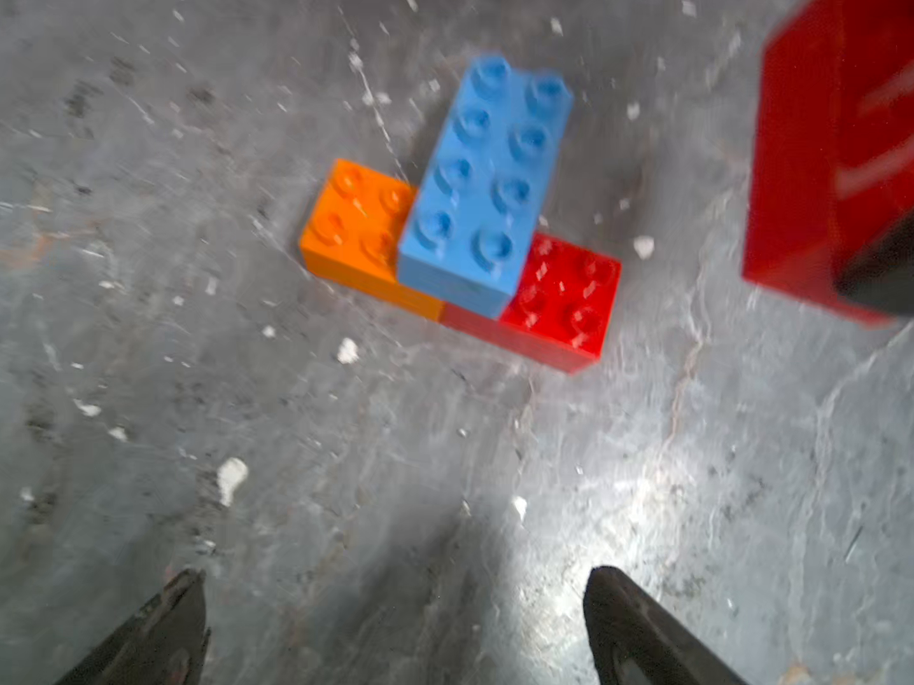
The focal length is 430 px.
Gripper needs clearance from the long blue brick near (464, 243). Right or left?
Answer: left
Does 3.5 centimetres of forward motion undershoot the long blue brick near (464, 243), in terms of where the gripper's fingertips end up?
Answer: yep
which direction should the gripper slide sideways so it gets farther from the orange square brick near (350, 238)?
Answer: right
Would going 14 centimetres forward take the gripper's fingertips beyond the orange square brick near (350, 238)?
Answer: yep
